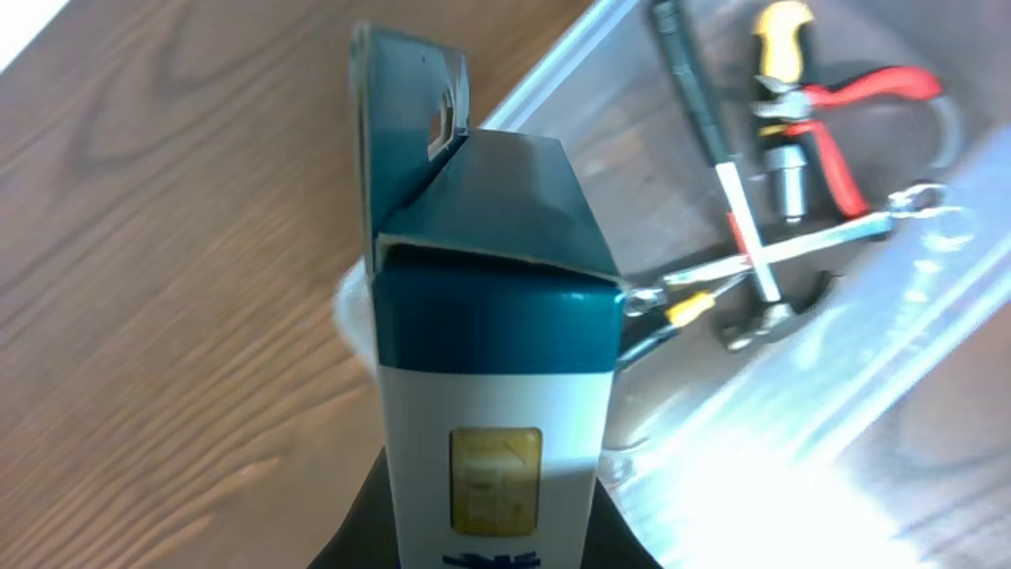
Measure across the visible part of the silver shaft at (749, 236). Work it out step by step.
True size ≈ 8.0 cm
Opposite edges: (724, 163), (773, 302)
Size in the image = sqrt((773 - 724)^2 + (302 - 163)^2) = 147 px
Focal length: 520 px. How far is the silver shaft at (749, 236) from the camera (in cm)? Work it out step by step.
Depth = focal length * true size / size in the image = 520 * 8.0 / 147 = 28.3 cm
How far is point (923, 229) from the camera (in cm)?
27.6
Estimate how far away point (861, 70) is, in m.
0.283
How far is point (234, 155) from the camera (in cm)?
34.4
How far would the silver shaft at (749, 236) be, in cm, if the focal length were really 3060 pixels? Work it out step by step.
Depth = focal length * true size / size in the image = 3060 * 8.0 / 147 = 166.5 cm
